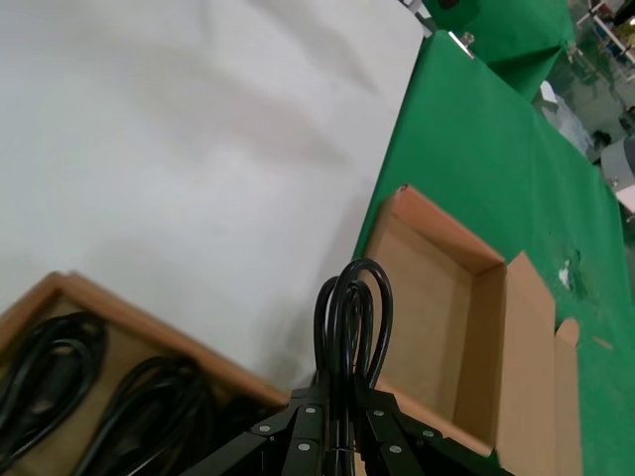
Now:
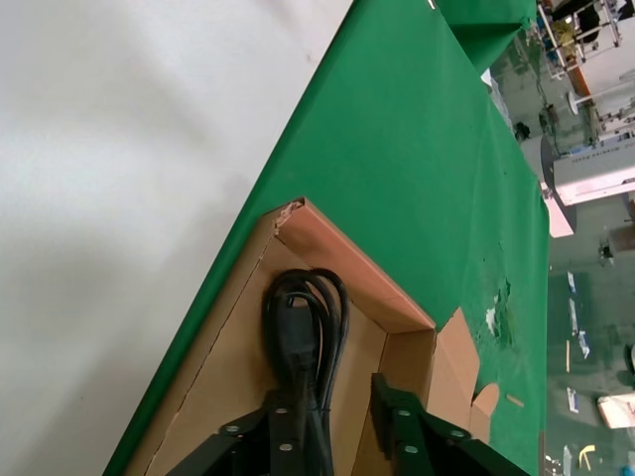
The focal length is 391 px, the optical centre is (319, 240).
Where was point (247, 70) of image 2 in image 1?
[361, 125]
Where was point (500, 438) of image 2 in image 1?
[590, 365]
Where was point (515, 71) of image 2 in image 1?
[583, 83]
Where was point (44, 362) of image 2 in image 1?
[304, 263]
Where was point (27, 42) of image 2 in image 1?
[273, 130]
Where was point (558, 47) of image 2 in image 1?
[627, 49]
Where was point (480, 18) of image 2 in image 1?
[521, 51]
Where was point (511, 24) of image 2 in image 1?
[550, 48]
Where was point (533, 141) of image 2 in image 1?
[615, 145]
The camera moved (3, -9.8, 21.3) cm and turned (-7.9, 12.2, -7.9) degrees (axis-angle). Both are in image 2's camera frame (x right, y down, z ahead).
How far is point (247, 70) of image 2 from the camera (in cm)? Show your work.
Match in image 1: (361, 125)
Lens distortion: small
Without the rotation = (361, 125) rotated by (7.9, -12.2, 7.9) degrees = (298, 66)
Shift in x = 298 - 247 = 51 px
Pixels from centre = 298 - 319 = -21 px
Depth = (focal length * move right - pixels from centre * move ahead) / shift = (391 * 3 - (-21) * 21.3) / 51 = (1173 - (-447.3)) / 51 = 1620.3 / 51 = 31.8 cm
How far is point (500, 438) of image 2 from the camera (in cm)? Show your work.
Match in image 1: (590, 365)
Lens distortion: small
Without the rotation = (590, 365) rotated by (7.9, -12.2, 7.9) degrees = (461, 323)
Shift in y = 323 - 438 = -115 px
Pixels from centre = 323 - 240 = 83 px
Depth = (focal length * move down - pixels from centre * move ahead) / shift = (391 * (-9.8) - 83 * 21.3) / (-115) = (-3831.8 - 1767.9) / (-115) = -5599.7 / (-115) = 48.7 cm
